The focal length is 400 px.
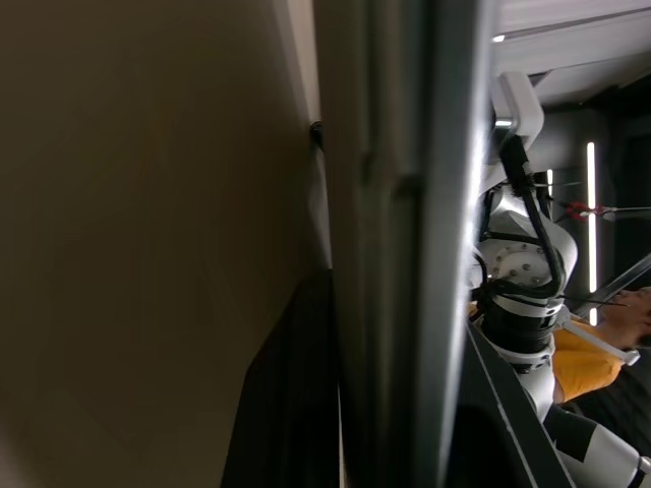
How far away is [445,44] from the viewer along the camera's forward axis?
0.140 feet

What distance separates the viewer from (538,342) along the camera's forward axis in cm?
31.8

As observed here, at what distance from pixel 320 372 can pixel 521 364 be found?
0.314 metres

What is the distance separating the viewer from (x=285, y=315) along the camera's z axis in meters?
0.075

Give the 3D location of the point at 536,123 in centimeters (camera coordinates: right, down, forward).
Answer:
(10.7, -5.9, 20.2)

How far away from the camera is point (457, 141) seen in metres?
0.045

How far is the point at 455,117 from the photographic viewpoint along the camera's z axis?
44mm

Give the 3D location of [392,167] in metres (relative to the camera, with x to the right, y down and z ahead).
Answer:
(0.008, -0.008, 0.046)

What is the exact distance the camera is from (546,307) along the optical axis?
290 mm

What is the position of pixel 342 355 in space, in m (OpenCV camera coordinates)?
(0.003, 0.018, 0.063)

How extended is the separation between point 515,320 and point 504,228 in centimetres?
8.5

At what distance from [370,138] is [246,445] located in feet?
0.155

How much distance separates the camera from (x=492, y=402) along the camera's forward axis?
0.063 m

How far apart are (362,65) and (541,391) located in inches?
14.23

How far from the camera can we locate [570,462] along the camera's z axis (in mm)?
343

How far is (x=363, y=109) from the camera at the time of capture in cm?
4.6

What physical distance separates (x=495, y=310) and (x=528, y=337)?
0.109 ft
